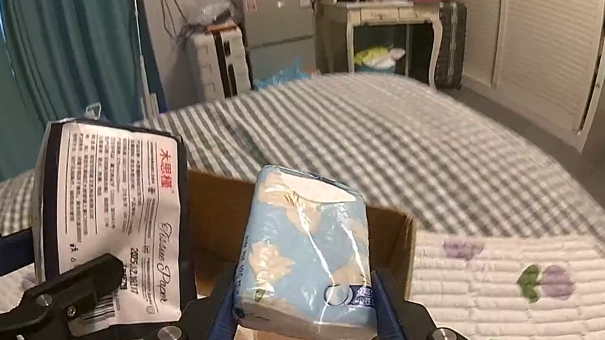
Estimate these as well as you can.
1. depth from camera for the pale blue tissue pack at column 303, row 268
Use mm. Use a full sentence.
The distance from the camera to the pale blue tissue pack at column 303, row 268 is 108 millimetres.
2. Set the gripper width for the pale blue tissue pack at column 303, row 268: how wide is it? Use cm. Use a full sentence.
To grasp the pale blue tissue pack at column 303, row 268, the gripper must open about 4.6 centimetres.
